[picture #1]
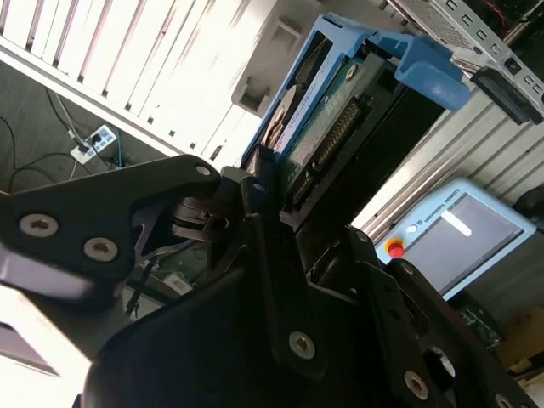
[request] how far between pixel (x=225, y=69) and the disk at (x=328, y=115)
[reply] Straight line: 43.3 cm.
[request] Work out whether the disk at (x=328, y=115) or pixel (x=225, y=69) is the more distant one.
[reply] Pixel (x=225, y=69) is more distant.
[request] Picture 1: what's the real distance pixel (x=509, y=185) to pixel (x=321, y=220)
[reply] About 63.9 cm apart.
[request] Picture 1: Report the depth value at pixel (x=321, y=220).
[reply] The camera is 13.0 cm from pixel (x=321, y=220).
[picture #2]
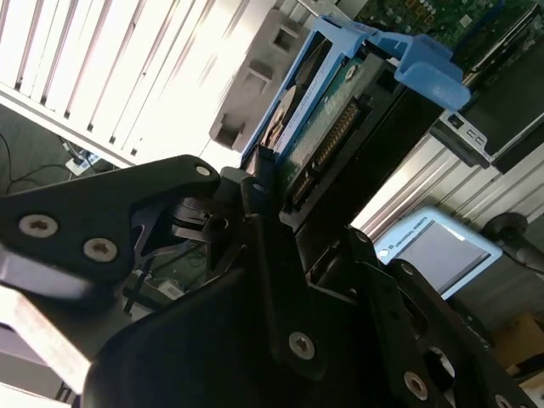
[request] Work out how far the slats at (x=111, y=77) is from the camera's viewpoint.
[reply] It's about 52.5 cm away.
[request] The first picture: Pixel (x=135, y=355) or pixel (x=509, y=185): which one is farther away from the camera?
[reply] Pixel (x=509, y=185) is farther.
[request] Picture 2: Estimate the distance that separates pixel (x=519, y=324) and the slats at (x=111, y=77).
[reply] ~244.2 cm
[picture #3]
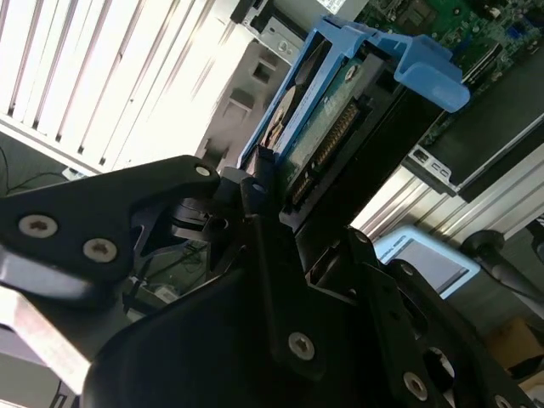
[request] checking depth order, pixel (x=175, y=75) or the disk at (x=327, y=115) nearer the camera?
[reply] The disk at (x=327, y=115) is the nearer one.
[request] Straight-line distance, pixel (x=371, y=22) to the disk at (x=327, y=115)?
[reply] I get 41.0 cm.
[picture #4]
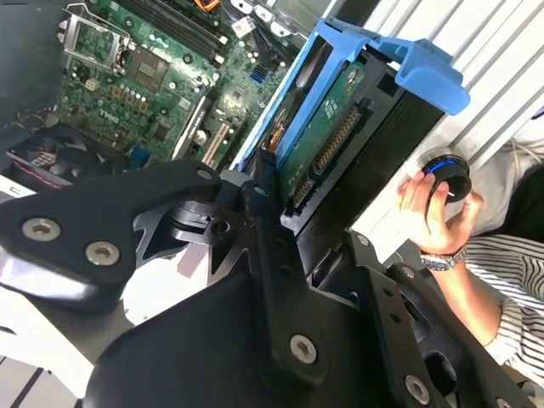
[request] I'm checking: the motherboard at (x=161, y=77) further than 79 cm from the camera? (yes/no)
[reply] no
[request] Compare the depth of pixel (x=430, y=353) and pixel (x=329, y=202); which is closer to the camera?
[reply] That's pixel (x=430, y=353).
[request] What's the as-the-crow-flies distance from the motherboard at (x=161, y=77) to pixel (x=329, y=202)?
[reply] 36.3 cm or so.
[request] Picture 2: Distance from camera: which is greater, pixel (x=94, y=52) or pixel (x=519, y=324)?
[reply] Pixel (x=519, y=324), I'd say.
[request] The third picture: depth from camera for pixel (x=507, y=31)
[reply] It's 46.0 cm away.
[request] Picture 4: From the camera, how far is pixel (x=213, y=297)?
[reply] I'd estimate 7.3 cm.
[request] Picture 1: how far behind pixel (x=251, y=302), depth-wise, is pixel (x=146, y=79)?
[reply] Around 45.0 cm, I think.
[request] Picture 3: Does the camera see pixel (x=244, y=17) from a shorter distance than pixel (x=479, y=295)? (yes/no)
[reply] yes
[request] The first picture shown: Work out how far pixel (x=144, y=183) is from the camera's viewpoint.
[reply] The camera is 9.2 cm from pixel (x=144, y=183).
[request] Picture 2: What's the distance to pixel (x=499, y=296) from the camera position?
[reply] Roughly 192.2 cm from the viewpoint.
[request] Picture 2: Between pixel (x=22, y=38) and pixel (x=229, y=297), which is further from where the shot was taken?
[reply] pixel (x=22, y=38)
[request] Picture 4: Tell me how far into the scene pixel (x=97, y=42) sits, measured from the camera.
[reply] I'd estimate 39.8 cm.
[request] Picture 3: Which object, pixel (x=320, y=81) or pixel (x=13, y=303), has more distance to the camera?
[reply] Pixel (x=320, y=81).
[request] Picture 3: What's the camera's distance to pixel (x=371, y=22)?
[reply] 46.0 cm, roughly.
